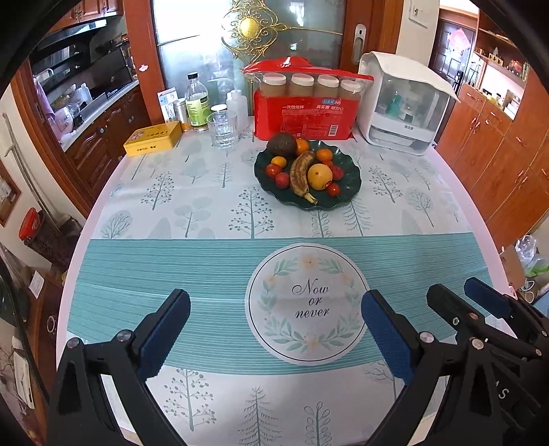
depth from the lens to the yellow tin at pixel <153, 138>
About 0.510m from the camera.
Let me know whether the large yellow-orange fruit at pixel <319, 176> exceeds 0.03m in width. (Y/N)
Y
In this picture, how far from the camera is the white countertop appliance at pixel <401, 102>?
Maybe 0.435m.
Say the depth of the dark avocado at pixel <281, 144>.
It's roughly 0.450m from the lens.
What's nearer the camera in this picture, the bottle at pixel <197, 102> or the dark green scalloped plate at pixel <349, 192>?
The dark green scalloped plate, it seems.
